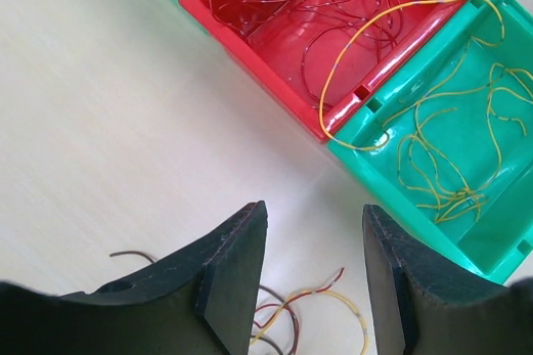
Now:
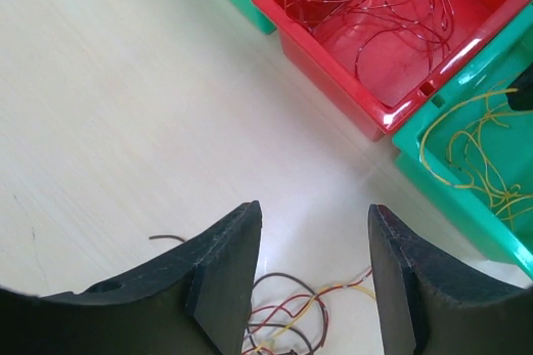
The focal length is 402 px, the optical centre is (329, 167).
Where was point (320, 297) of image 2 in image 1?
[289, 304]
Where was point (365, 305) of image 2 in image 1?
[336, 310]
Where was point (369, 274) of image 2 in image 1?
[338, 278]
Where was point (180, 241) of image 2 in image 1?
[142, 257]
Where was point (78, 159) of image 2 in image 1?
[27, 177]
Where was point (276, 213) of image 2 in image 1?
hidden
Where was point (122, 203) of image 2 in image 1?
[78, 220]
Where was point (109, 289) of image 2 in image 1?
on the gripper
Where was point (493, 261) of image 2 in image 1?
hidden
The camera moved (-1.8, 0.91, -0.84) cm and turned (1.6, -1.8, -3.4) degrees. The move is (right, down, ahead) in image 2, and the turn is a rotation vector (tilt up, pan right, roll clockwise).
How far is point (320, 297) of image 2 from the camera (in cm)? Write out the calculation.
In image 1: (289, 304)
Lens distortion: small
Without the rotation = (289, 304) rotated by (-1.6, 1.8, 3.4) degrees = (293, 314)
Parallax in x = 293 − 320 = -27 px
Pixels from centre = 293 − 329 = -36 px
Depth = (focal length × move right − pixels from centre × move ahead) ÷ parallax = (402 × (-1.8) − (-36) × (-0.84)) ÷ (-27) = (-723.6 − 30.24) ÷ (-27) = -753.84 ÷ (-27) = 27.9 cm
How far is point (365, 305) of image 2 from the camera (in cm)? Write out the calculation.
In image 1: (336, 310)
Lens distortion: small
Without the rotation = (336, 310) rotated by (-1.6, 1.8, 3.4) degrees = (340, 323)
Parallax in x = 340 − 365 = -25 px
Pixels from centre = 340 − 329 = 11 px
Depth = (focal length × move right − pixels from centre × move ahead) ÷ parallax = (402 × (-1.8) − 11 × (-0.84)) ÷ (-25) = (-723.6 − (-9.24)) ÷ (-25) = -714.36 ÷ (-25) = 28.6 cm
